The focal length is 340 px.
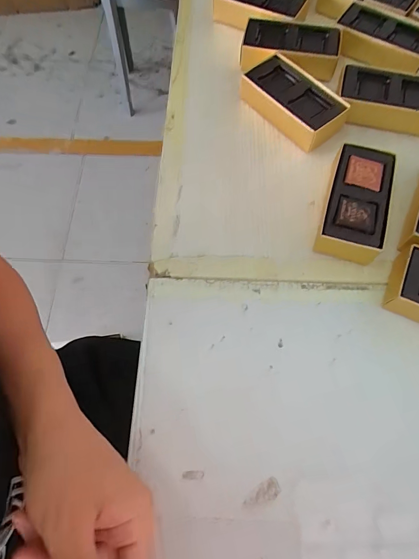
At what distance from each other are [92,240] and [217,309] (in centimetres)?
114.7

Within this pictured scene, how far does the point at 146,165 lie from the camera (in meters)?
1.339

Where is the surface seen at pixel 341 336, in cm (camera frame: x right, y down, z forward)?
(11.7, 5.1, 29.7)

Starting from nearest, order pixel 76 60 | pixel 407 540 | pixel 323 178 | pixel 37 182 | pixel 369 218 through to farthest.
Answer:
pixel 407 540 < pixel 369 218 < pixel 323 178 < pixel 37 182 < pixel 76 60

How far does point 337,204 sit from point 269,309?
117 mm

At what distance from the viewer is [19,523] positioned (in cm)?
18.8

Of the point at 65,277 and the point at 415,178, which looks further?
the point at 65,277

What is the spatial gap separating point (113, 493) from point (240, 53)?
0.459 metres

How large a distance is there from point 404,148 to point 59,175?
4.421 feet

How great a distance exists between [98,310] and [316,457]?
1028 millimetres

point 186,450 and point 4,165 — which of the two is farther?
point 4,165

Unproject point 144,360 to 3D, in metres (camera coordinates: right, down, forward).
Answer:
(-0.056, 0.070, 0.291)

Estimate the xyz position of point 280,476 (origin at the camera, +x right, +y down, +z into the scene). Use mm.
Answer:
(54, 150, 257)

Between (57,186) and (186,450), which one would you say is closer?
(186,450)

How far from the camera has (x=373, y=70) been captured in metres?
0.381

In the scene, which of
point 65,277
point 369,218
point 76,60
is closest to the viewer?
point 369,218

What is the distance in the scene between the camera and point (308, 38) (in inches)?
16.11

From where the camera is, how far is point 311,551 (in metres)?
0.239

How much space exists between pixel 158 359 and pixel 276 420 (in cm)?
11.0

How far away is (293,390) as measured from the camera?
282 mm

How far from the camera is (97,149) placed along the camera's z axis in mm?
1378

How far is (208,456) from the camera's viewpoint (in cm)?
26.4

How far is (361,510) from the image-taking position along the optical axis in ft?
0.803
